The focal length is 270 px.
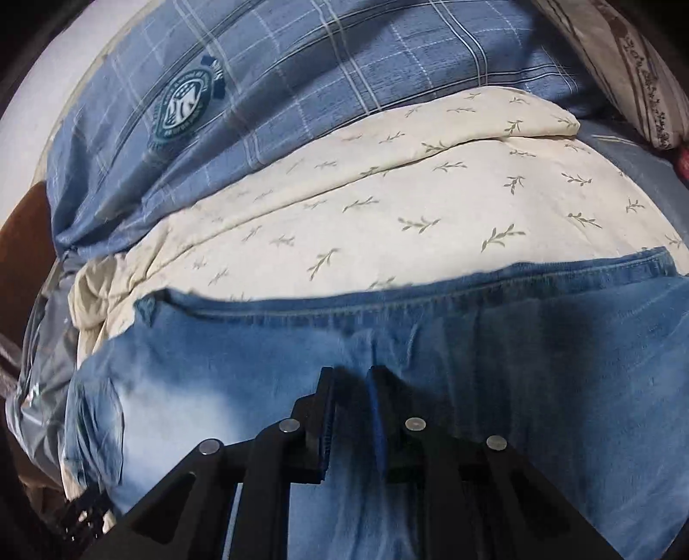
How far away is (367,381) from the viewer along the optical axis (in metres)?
0.12

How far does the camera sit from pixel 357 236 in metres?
0.17

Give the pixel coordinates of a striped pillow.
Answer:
(625, 56)

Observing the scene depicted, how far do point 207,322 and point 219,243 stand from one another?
12.0 cm

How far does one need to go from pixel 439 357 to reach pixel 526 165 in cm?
15.9

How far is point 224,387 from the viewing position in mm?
146

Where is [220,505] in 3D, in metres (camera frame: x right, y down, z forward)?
(-0.034, 0.054, 0.049)

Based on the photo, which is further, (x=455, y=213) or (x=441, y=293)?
(x=455, y=213)

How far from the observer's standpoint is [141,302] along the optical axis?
0.18m

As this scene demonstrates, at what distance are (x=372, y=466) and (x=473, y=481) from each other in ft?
0.17

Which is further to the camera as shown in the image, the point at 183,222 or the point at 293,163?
the point at 183,222

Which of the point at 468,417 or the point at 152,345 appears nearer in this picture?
the point at 468,417

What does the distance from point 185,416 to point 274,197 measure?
0.21m

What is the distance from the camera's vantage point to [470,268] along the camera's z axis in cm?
12.5

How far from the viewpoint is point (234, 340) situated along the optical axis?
0.518ft

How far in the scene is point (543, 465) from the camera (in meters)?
0.07

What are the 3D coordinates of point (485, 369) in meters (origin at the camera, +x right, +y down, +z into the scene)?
(0.056, 0.027, 0.096)

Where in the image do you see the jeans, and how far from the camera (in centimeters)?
[517, 345], 9.5 centimeters

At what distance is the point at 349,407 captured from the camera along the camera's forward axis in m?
0.12
